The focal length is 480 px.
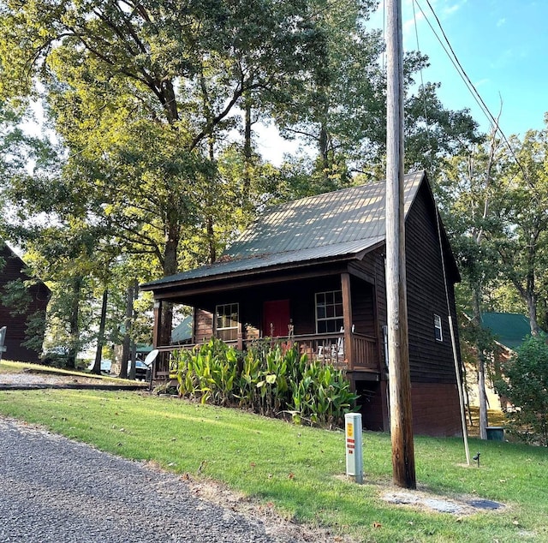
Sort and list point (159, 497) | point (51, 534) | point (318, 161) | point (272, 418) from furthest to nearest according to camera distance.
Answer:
point (318, 161) > point (272, 418) > point (159, 497) > point (51, 534)

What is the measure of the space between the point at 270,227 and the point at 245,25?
7056 mm

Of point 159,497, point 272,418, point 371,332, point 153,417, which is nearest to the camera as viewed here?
point 159,497

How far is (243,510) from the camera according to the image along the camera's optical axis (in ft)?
14.6

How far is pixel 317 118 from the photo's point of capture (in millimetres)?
22141

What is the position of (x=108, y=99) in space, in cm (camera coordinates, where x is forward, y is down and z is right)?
(1992, -714, -689)

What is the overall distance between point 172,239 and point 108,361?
42952mm

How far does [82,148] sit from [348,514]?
19625 mm

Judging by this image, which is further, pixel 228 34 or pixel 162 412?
pixel 228 34

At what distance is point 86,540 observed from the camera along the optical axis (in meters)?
3.61

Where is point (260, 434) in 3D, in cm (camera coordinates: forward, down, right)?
(810, 276, -22)

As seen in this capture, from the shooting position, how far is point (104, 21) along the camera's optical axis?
18.7 m

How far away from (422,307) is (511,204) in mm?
18375

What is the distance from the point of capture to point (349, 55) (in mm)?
27953

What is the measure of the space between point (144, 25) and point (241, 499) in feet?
58.9

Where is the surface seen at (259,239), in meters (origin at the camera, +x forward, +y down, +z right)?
(17.00, -1.14, -0.50)

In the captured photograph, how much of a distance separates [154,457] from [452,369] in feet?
48.5

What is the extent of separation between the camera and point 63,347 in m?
27.3

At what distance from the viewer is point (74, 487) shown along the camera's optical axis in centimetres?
476

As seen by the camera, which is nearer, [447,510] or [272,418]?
[447,510]

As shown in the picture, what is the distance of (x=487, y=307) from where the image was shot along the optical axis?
114 ft

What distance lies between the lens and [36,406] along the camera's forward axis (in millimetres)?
8875
